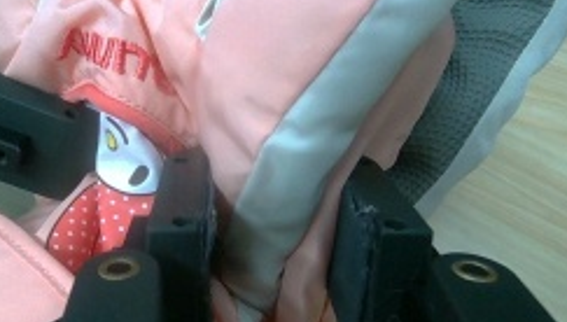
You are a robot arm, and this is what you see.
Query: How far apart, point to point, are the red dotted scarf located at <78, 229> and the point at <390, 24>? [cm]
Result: distance from the red dotted scarf located at <78, 229> to the point at <390, 24> is roughly 6 centimeters
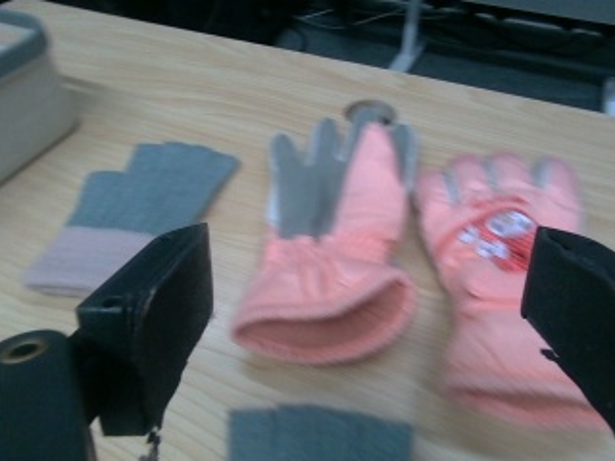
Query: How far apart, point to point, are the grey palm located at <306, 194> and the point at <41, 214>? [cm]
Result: distance from the grey palm located at <306, 194> to the point at <41, 214> is roughly 21 centimeters
